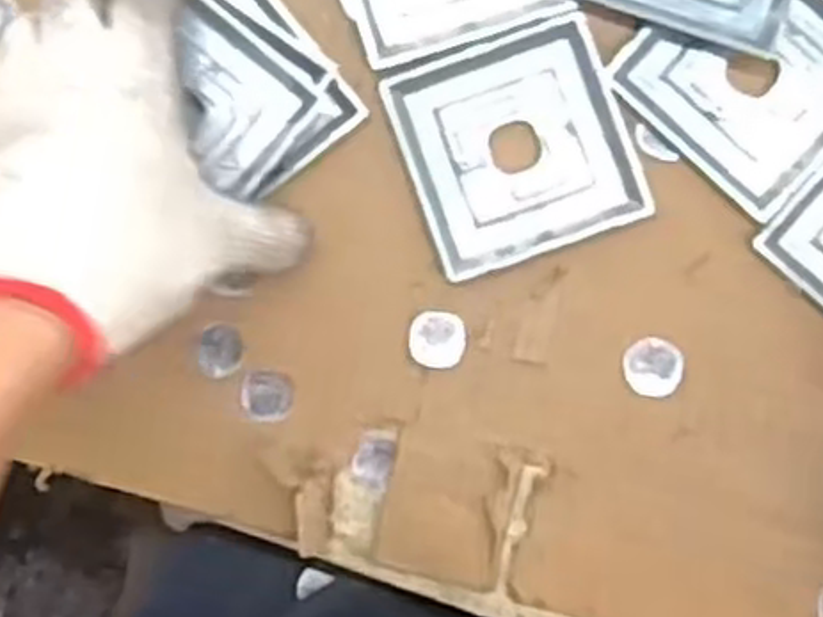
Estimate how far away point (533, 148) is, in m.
0.51
